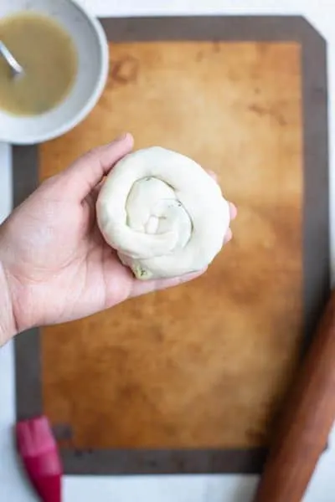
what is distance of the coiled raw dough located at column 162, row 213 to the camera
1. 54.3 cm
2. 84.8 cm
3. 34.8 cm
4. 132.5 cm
2
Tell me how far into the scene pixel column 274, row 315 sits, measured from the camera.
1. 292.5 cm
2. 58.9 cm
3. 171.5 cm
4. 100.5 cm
4
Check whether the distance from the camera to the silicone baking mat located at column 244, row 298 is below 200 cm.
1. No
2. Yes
2
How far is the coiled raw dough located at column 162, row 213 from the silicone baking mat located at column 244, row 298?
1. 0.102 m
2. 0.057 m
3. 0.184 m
3
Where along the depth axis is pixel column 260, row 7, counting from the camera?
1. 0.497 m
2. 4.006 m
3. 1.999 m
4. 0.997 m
4
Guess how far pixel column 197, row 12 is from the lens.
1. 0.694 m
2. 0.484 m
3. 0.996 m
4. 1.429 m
3
